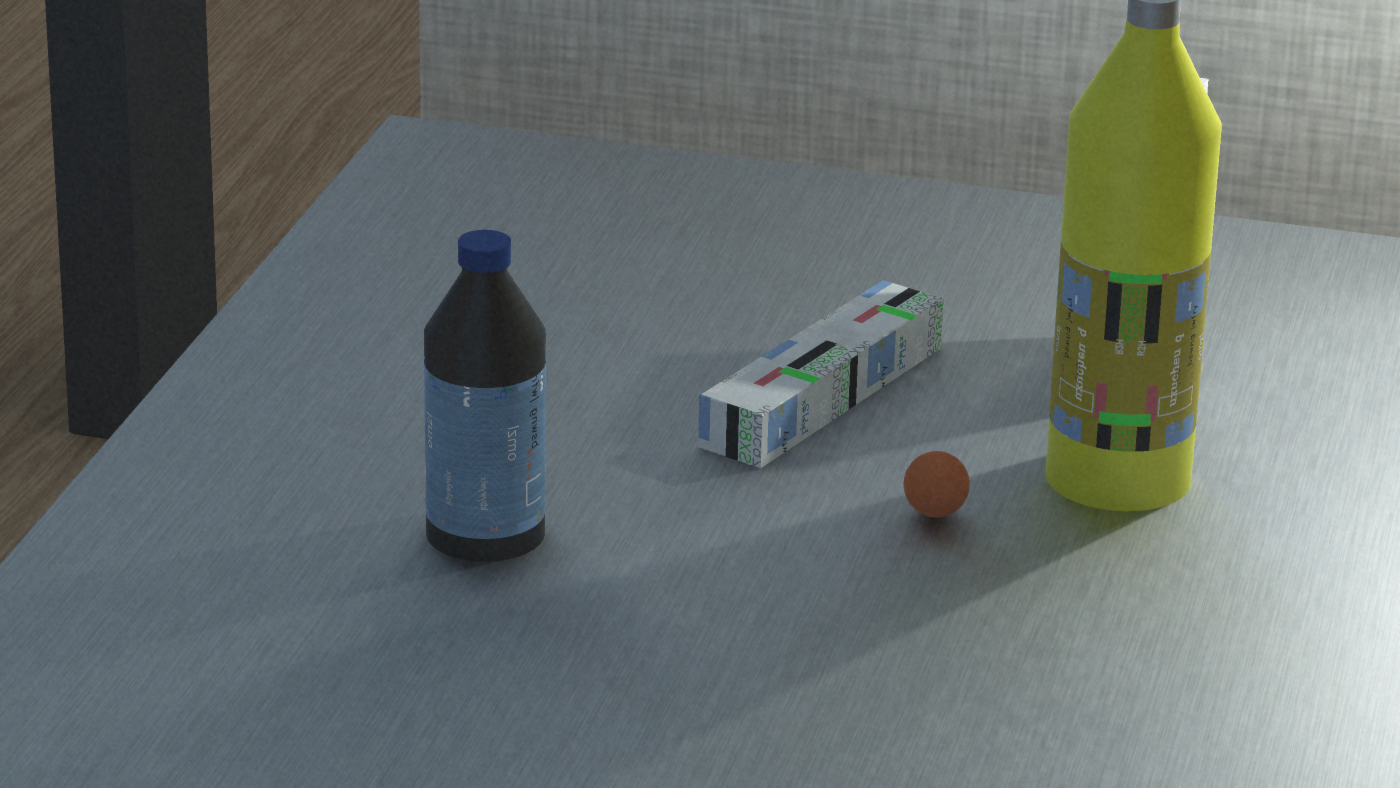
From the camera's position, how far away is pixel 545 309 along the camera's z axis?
2613 mm

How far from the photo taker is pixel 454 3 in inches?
116.82

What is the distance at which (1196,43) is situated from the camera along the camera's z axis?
283.3 cm

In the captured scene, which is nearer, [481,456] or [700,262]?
[481,456]

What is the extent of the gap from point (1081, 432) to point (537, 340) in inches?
13.28

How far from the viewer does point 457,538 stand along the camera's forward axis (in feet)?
7.564

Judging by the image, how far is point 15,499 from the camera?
13.321 ft

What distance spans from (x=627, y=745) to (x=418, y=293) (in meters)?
0.578

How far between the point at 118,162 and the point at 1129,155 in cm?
194.1

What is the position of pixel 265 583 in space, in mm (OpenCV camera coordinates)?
(-248, 108, 2280)

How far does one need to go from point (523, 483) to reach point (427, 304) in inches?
13.67

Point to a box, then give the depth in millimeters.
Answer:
[819, 373], 2454 millimeters

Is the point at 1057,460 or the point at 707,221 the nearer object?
the point at 1057,460

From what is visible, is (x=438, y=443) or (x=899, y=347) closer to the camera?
(x=438, y=443)

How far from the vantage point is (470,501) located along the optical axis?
7.518 ft

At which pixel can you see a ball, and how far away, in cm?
(936, 484), 234.4 cm

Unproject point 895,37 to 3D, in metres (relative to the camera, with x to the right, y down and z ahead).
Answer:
(0.141, -0.257, 2.889)

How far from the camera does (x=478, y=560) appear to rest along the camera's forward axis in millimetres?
2308

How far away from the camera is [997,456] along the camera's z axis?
2440 millimetres
